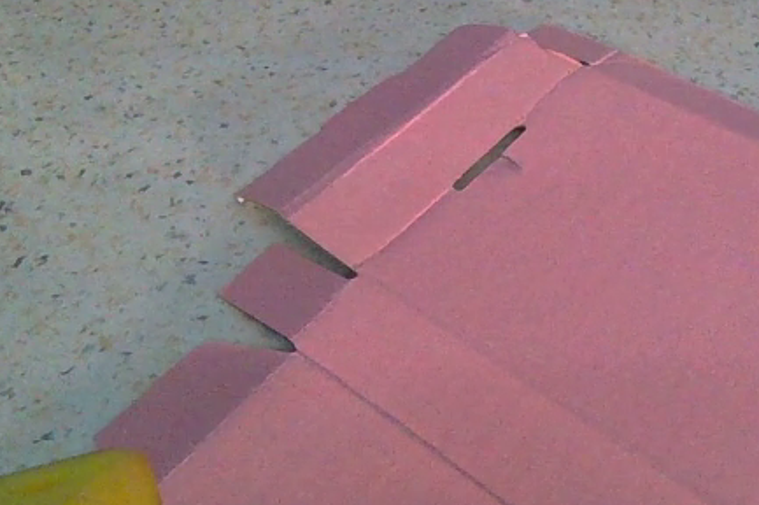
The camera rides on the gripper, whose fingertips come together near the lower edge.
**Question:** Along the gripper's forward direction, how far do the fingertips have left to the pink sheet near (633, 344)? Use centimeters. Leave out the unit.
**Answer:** 9.1

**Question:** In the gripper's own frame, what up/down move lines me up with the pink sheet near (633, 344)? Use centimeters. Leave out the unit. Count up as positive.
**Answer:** -4.0

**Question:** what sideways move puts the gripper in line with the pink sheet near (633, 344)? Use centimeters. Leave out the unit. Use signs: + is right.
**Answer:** 3.9

